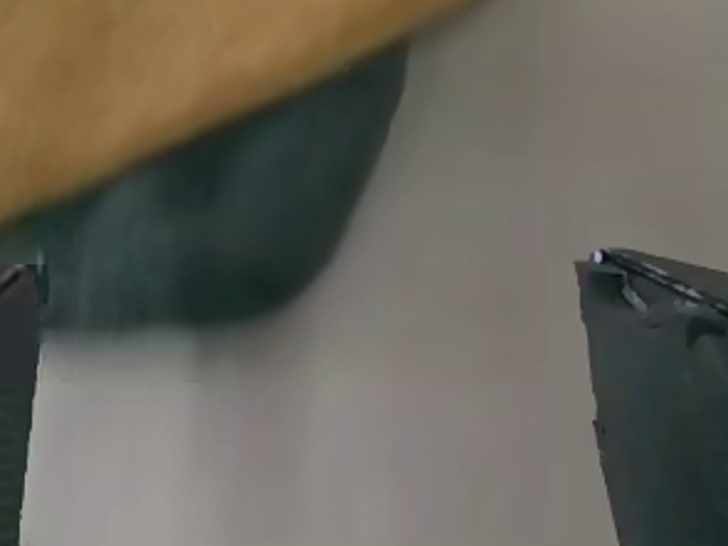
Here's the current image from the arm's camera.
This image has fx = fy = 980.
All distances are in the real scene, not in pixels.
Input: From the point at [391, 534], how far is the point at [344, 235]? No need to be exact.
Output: 5 centimeters
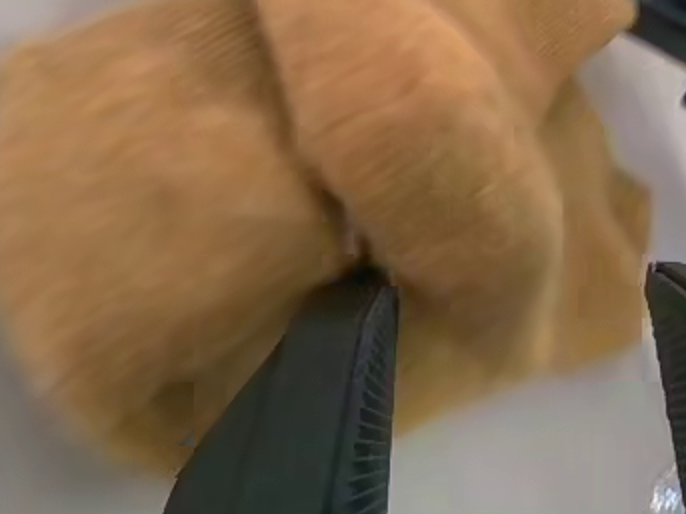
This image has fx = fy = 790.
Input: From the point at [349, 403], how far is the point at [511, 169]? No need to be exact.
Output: 3 centimeters
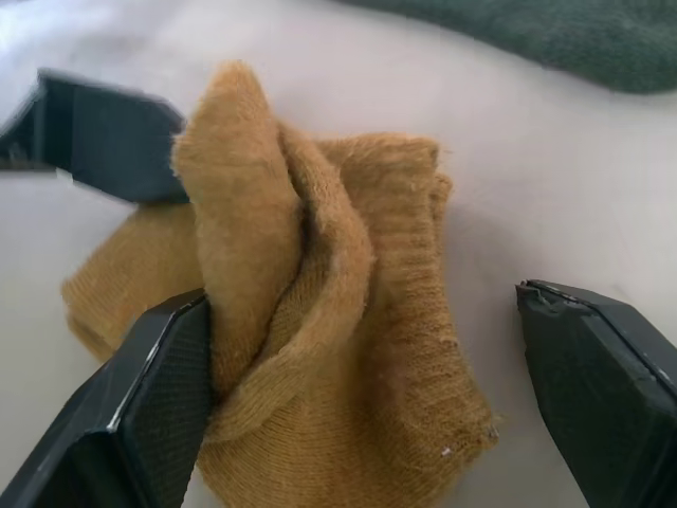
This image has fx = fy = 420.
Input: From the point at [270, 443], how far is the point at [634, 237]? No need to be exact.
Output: 10 centimeters
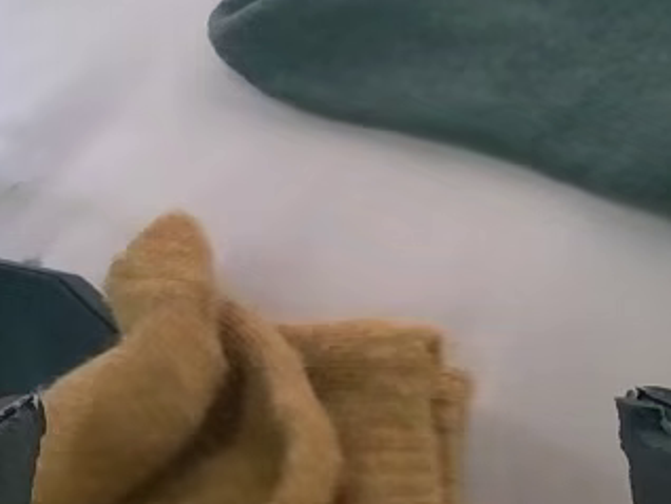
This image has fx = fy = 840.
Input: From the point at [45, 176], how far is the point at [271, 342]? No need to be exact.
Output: 15 centimeters
